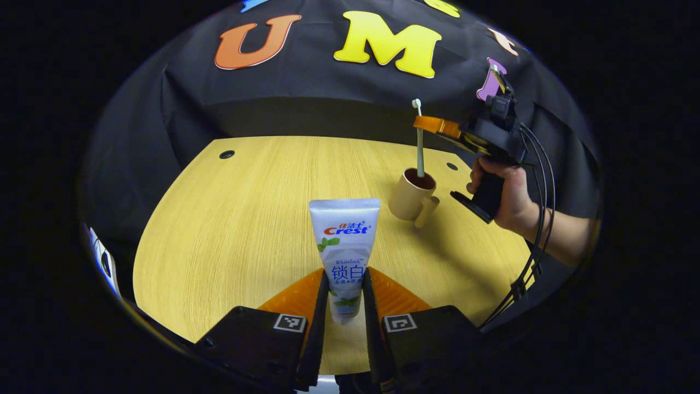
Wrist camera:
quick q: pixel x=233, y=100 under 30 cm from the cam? no
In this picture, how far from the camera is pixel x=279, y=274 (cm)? 26.7 cm
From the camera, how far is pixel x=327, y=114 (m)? 0.582 m
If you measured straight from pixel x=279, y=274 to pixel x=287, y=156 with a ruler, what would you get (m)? 0.410 m
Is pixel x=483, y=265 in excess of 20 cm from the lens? yes
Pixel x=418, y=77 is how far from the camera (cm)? 47.0 cm
